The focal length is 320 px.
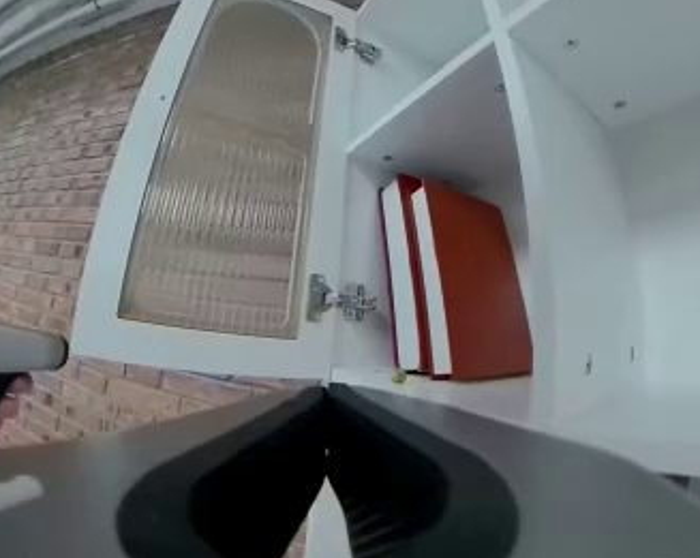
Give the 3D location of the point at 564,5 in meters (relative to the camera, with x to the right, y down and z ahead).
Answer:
(0.176, -0.205, 0.174)

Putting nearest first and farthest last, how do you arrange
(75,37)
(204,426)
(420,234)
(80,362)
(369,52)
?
1. (204,426)
2. (420,234)
3. (369,52)
4. (80,362)
5. (75,37)

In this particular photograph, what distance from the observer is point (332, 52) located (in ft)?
1.50

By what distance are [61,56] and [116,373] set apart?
1632 millimetres

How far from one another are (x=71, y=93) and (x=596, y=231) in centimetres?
171.9

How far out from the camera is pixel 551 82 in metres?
0.24

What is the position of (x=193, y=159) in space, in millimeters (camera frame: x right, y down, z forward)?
(-191, -143, 348)

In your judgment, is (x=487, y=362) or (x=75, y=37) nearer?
(x=487, y=362)

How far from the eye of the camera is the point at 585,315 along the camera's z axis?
0.21 m

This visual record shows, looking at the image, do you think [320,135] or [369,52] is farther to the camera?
[369,52]

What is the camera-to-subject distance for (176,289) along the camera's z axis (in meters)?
0.33

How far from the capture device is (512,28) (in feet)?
0.68

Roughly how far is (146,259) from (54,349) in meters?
0.17

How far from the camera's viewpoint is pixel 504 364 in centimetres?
37.8

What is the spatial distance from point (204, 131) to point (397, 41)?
44.3 cm

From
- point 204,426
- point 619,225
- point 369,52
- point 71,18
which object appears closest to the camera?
point 204,426

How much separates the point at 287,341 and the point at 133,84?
1.15 meters

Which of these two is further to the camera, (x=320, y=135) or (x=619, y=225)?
(x=320, y=135)

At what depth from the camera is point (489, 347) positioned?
14.69 inches

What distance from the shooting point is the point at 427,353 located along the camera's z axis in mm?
368

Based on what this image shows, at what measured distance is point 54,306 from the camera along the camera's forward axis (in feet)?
2.56

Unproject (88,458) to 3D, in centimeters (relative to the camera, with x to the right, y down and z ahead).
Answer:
(-5.2, 3.9, 5.2)

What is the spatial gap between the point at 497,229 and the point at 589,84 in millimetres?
241
